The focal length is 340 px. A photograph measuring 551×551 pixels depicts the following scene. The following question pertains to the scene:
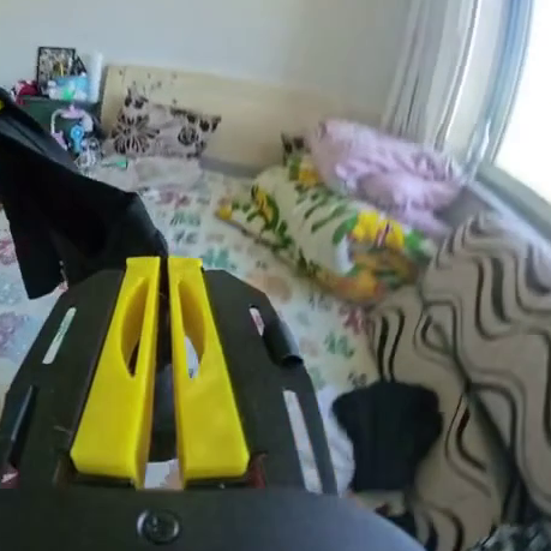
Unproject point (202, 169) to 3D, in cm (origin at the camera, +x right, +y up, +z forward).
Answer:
(-53.9, 81.8, 248.7)

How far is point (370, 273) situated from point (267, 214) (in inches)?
26.73

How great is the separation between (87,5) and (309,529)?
10.676ft

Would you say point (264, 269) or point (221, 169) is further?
point (221, 169)

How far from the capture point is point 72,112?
6.418 feet

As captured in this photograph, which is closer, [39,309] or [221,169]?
[39,309]

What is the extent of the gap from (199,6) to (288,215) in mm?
1829

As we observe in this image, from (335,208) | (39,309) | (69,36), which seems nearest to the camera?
(39,309)

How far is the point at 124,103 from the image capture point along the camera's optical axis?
2.260 m

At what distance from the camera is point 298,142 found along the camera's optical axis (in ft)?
7.898

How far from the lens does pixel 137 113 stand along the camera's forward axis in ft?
7.155

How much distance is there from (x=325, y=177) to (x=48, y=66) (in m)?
2.468

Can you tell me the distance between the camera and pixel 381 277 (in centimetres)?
147.7

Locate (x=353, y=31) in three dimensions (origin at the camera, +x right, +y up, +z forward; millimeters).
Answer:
(701, 1743, 2148)

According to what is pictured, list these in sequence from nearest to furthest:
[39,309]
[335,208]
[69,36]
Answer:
[39,309] < [335,208] < [69,36]

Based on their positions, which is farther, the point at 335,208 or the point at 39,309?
the point at 335,208

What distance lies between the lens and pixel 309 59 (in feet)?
7.402

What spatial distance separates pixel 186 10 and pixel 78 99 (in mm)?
1100

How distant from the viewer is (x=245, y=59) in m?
2.258

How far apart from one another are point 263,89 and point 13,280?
218.5cm

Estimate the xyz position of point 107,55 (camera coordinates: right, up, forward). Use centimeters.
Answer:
(-124.9, 182.7, 215.9)

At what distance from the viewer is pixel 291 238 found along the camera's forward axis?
5.478 feet

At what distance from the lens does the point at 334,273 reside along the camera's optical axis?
4.744ft
